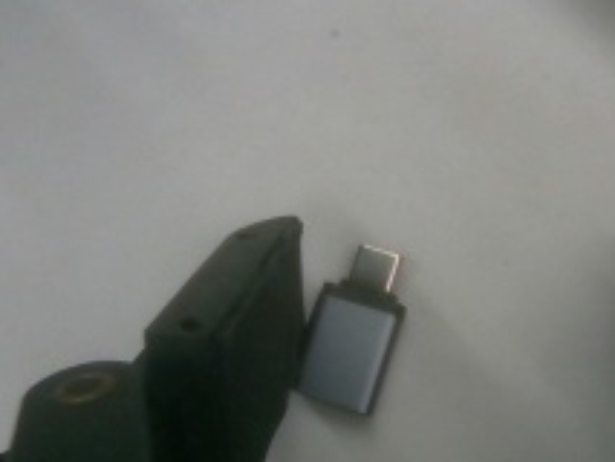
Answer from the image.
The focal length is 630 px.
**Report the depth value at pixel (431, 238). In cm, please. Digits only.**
11.1

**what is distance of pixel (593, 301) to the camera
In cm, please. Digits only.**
10.2

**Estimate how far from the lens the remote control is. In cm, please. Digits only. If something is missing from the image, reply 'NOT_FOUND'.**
NOT_FOUND

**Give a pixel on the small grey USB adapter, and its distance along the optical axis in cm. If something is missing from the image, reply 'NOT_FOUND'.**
(350, 345), 10.2 cm

